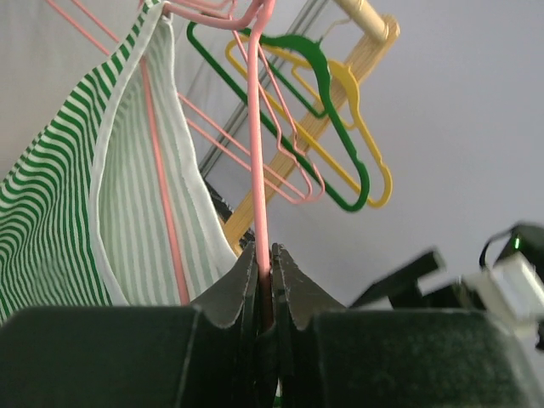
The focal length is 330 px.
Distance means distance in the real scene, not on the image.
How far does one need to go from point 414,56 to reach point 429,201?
0.317m

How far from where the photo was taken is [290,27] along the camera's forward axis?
30.80 inches

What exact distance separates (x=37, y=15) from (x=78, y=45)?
0.208 feet

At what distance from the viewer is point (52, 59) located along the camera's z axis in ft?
1.435

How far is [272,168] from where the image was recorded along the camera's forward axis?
664 mm

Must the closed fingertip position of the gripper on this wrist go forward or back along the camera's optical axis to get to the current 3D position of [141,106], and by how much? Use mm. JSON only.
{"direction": "forward", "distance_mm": 21}

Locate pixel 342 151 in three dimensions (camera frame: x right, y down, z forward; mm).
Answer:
(170, -137, 820)

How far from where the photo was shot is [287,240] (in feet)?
3.055

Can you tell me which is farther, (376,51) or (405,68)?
(405,68)

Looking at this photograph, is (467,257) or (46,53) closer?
(46,53)

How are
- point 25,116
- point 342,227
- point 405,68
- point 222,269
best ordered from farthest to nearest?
point 342,227
point 405,68
point 25,116
point 222,269

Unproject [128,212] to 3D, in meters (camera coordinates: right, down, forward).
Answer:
(-0.078, 0.003, 0.179)

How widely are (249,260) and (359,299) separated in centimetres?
27.1

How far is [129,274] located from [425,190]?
71.5 cm

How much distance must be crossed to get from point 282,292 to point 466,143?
74.7cm

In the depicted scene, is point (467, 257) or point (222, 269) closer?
point (222, 269)

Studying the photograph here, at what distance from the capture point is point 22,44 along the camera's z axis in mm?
399

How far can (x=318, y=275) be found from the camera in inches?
35.85

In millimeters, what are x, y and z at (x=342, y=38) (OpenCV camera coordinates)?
(160, -390, 762)

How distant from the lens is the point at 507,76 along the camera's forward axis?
644 mm

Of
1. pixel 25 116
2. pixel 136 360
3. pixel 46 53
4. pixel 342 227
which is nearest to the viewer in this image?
pixel 136 360

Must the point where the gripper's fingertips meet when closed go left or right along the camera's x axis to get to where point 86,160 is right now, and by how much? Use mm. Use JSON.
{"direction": "left", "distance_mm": 102}

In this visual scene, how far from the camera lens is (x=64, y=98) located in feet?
1.622

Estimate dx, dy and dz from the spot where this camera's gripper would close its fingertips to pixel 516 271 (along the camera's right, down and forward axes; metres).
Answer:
(0.188, 0.030, 0.102)

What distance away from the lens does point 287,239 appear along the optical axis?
0.931 m

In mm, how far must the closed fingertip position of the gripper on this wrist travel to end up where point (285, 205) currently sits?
766

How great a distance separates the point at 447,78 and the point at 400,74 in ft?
0.311
